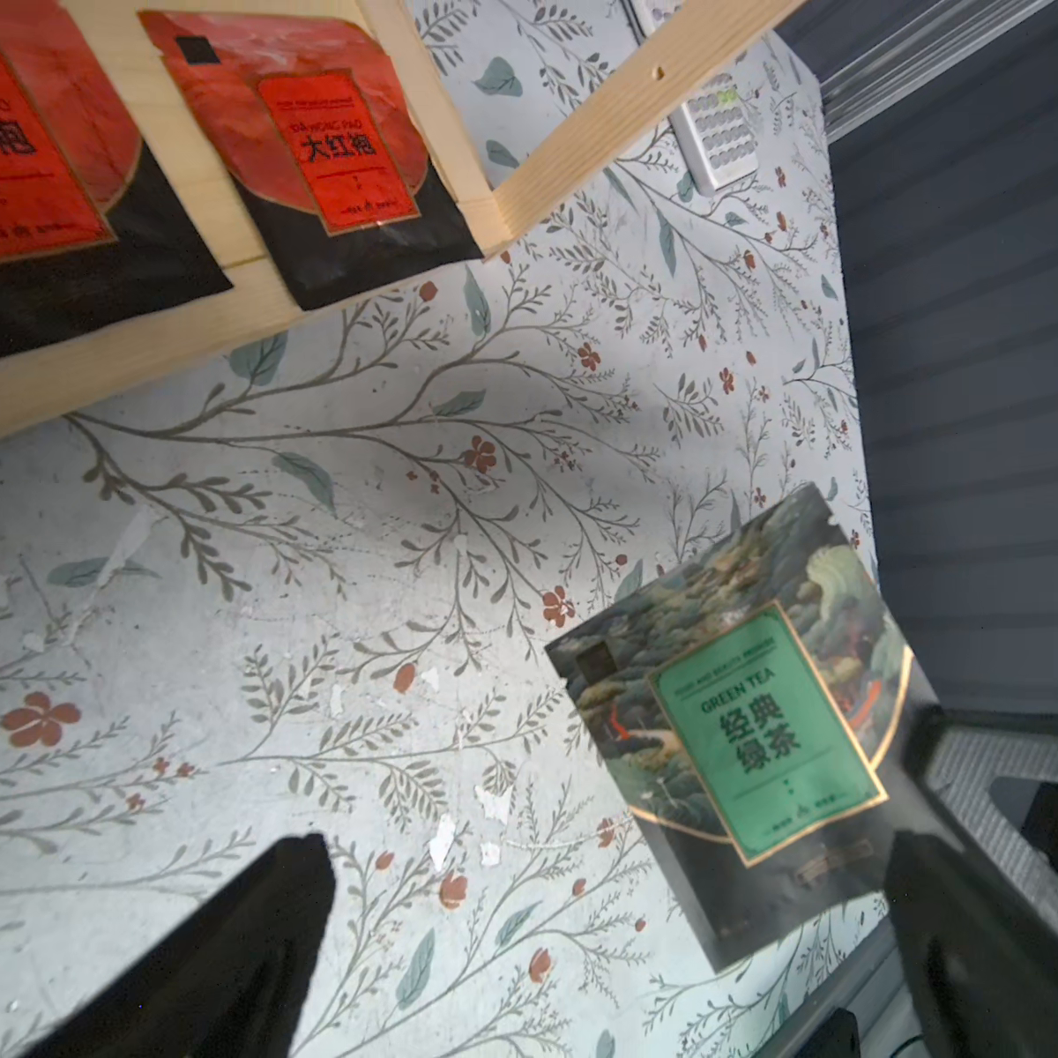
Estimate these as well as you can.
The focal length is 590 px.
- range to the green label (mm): 141
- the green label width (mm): 35
